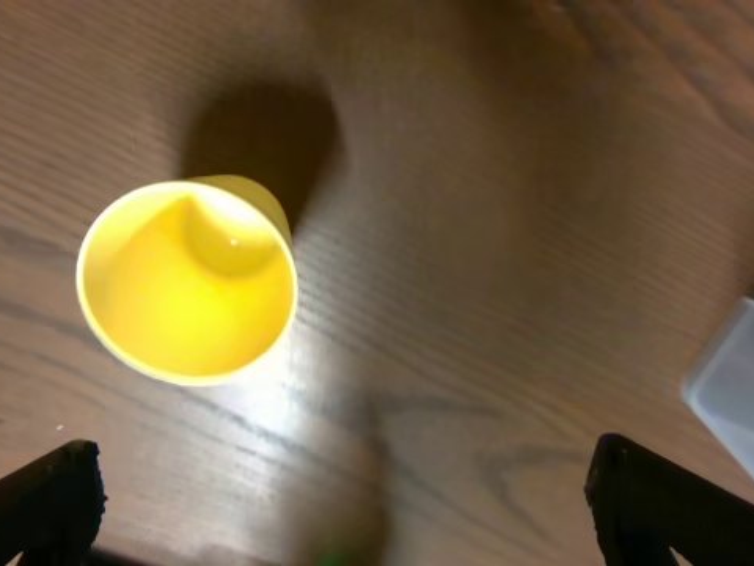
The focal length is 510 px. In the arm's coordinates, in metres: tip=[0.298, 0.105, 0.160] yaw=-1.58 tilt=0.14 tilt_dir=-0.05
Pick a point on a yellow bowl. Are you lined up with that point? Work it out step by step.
Yellow bowl: at (186, 269)
Going straight down, the gripper lands at: (331, 244)
Gap right in the image ≈ -0.071 m
Gap up in the image ≈ -0.011 m
Image right, in the arm's axes = (cos(yaw), sin(yaw)) = (cos(-1.58), sin(-1.58)) = (-0.009, -1.000)
Image up, in the arm's axes = (-sin(yaw), cos(yaw)) = (1.000, -0.009)
Move = gap right · image right + gap up · image up = -0.071 · (-0.009, -1.000) + (-0.011) · (1.000, -0.009) = (-0.010, 0.071) m
Target = tip + move = (0.298, 0.105) + (-0.010, 0.071) = (0.288, 0.176) m
Distance to move = √((-0.010)² + 0.071²) = 0.072 m
Lined up (within 0.02 m)? 0.072 ≥ 0.02, so no
